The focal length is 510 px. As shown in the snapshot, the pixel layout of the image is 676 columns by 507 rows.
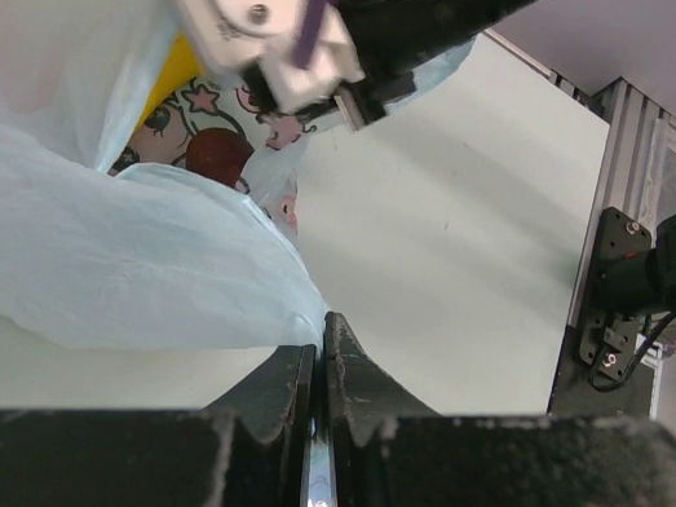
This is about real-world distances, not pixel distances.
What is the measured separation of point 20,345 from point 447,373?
34.3 cm

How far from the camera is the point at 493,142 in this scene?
0.566 metres

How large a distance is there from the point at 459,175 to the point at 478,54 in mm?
174

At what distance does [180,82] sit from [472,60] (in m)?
0.343

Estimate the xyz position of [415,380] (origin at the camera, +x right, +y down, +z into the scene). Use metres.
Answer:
(0.067, 0.111, 0.442)

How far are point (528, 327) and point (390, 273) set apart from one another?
0.157m

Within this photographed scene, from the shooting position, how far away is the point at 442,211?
1.674ft

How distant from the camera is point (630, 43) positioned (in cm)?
64.0

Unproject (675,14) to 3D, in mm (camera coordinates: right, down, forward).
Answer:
(392, -277, 597)

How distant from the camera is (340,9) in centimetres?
21.7

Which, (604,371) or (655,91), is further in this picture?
(655,91)

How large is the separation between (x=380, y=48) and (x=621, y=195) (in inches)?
19.95

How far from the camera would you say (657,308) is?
49.5 centimetres

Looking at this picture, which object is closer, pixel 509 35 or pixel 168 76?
pixel 168 76

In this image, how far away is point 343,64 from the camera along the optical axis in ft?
0.669

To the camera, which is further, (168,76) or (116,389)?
(168,76)

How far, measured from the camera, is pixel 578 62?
0.682 m

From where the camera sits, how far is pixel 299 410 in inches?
3.25

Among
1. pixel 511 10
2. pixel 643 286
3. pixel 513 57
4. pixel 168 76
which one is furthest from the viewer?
pixel 513 57

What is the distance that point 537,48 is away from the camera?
681 mm

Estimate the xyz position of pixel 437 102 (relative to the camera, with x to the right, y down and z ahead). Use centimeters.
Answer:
(10.7, -16.5, 55.3)

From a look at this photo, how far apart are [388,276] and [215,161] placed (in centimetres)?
18.4

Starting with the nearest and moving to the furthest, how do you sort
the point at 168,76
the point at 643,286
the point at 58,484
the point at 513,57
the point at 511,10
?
the point at 58,484 → the point at 511,10 → the point at 168,76 → the point at 643,286 → the point at 513,57
